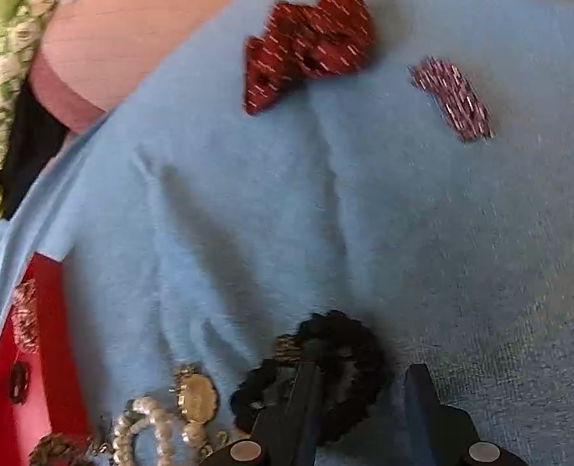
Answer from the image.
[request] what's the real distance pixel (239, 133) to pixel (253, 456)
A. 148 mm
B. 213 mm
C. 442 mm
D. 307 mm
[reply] B. 213 mm
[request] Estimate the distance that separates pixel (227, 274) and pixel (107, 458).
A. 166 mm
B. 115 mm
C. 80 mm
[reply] A. 166 mm
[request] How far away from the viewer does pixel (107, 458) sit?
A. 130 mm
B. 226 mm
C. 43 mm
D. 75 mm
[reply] B. 226 mm
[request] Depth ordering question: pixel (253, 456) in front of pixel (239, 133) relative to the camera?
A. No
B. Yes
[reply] B. Yes
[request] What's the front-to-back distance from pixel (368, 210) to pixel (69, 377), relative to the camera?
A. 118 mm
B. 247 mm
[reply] A. 118 mm
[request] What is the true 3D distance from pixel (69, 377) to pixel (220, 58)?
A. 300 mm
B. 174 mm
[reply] A. 300 mm
